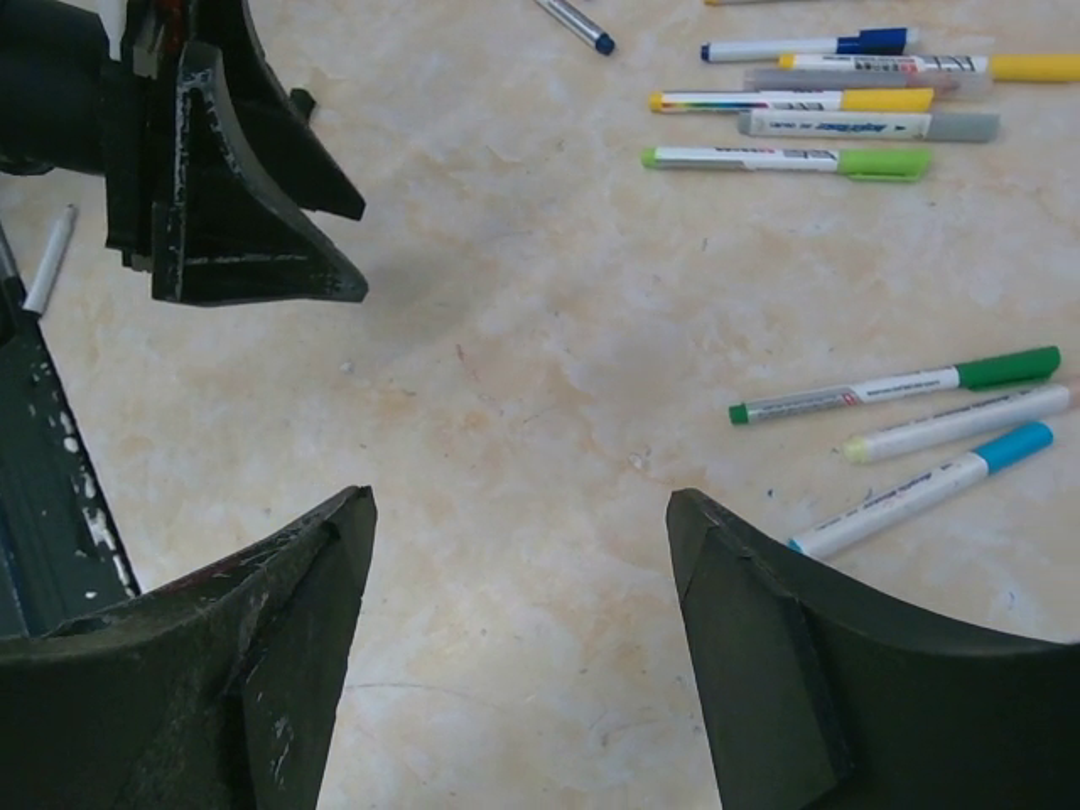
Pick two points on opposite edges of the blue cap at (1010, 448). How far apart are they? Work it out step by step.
Physical size ≈ 3.0 cm
Edges: (986, 460), (1051, 429)
Apparent size = √((1051 − 986)² + (460 − 429)²) = 72 px
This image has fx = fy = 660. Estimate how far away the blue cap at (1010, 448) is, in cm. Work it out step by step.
Distance from the camera = focal length × physical size / apparent size = 660 × 3.0 / 72 = 27.5 cm
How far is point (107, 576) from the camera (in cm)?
37.0
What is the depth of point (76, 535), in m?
0.38
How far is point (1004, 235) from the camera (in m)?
0.31
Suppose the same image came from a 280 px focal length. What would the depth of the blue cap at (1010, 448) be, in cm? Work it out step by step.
Distance from the camera = focal length × physical size / apparent size = 280 × 3.0 / 72 = 11.7 cm
